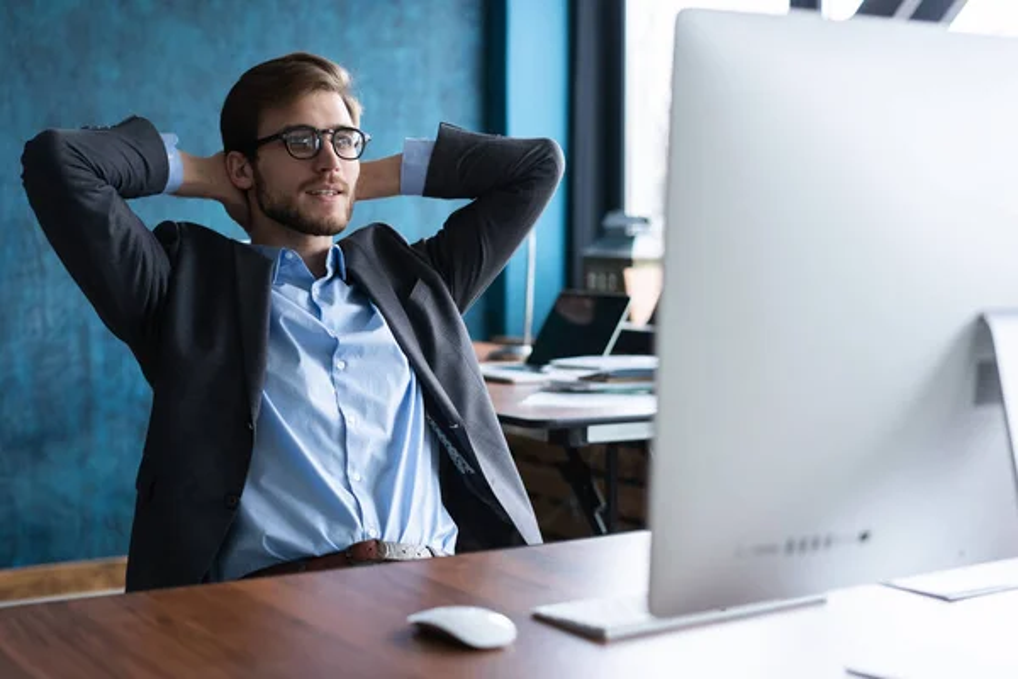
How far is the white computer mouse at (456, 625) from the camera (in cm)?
106.1
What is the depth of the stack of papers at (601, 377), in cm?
307.0
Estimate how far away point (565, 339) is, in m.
3.398
